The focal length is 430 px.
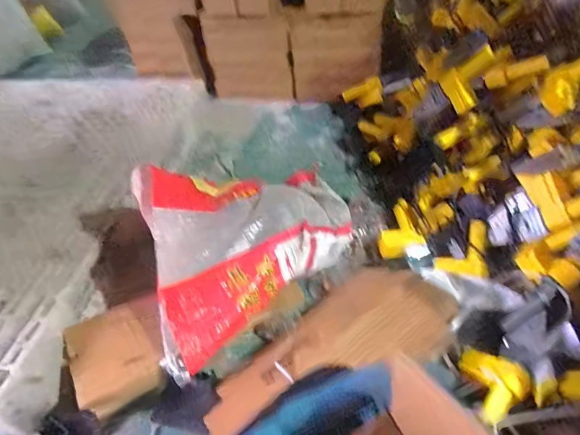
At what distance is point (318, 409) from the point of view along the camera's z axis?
0.815 feet

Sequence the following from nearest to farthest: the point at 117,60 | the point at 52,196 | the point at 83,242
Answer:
the point at 83,242 → the point at 52,196 → the point at 117,60

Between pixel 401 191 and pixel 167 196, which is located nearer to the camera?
pixel 167 196

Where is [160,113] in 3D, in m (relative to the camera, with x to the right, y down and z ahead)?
(-0.503, -0.408, 1.682)

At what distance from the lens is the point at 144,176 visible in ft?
2.721

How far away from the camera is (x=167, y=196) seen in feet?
2.780

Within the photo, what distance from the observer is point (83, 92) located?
5.454 feet

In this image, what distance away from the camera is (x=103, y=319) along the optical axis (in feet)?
3.150

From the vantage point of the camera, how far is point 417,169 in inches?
48.97

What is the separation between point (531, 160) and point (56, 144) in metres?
1.492

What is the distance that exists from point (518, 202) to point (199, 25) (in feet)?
5.071

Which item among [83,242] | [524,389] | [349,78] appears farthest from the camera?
[349,78]

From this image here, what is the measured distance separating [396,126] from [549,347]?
0.799 metres

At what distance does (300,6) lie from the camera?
166.1 cm

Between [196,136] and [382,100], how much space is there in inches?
28.60

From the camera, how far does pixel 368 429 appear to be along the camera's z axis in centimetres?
24.5

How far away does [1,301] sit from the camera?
0.960 metres

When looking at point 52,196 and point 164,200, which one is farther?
point 52,196

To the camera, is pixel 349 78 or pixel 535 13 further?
pixel 349 78

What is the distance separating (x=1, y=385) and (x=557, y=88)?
4.083 feet

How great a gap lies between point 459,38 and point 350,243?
2.615 feet

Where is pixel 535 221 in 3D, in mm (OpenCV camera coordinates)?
(518, 8, 877)

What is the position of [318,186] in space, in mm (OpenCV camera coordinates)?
(76, -79, 1096)
